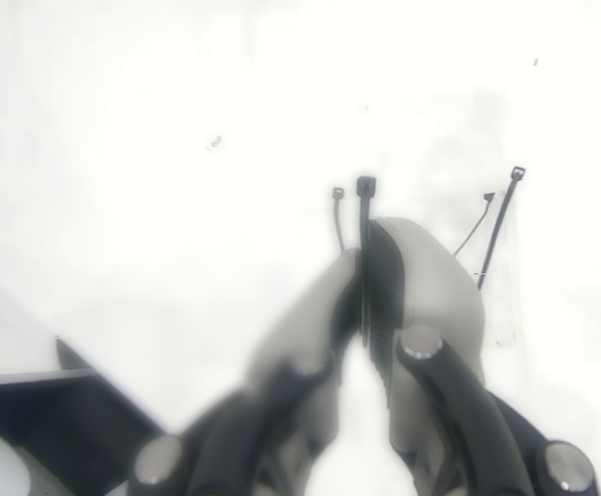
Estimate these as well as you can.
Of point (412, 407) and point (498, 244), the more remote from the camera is point (498, 244).
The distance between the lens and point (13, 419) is 59.7 centimetres.
